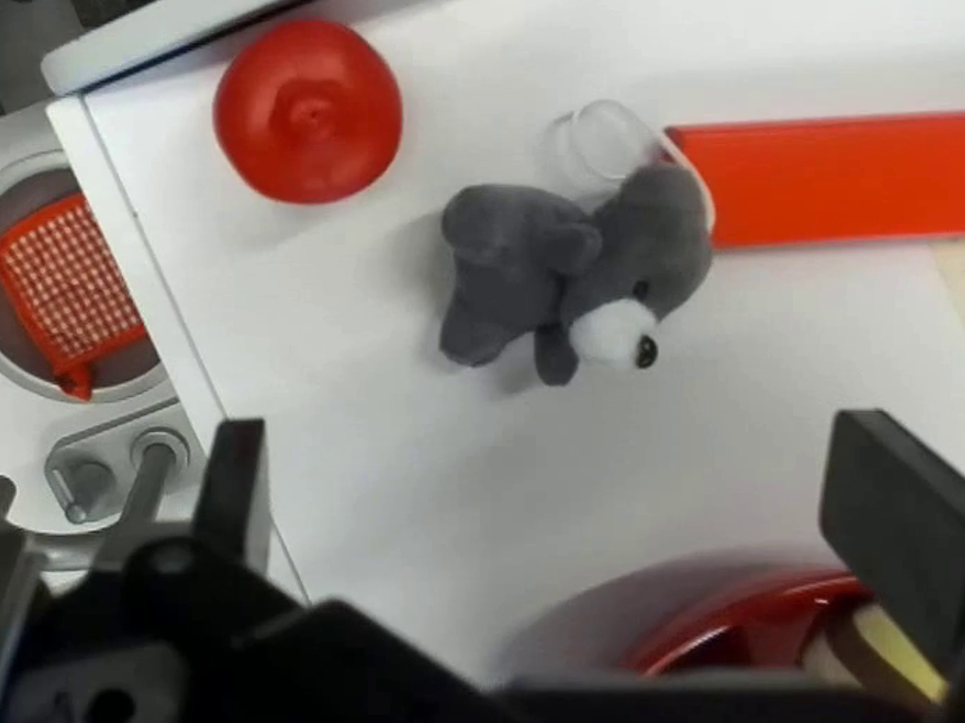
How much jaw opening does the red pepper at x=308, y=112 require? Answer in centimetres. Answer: About 3.8 centimetres.
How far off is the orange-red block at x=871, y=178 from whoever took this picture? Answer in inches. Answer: Approximately 9.8 inches.
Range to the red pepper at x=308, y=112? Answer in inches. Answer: It's about 8.3 inches away.
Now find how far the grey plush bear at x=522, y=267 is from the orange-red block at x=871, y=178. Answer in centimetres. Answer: Straight line: 9.0 centimetres.
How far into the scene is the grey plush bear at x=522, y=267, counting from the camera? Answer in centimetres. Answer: That's 23.6 centimetres.
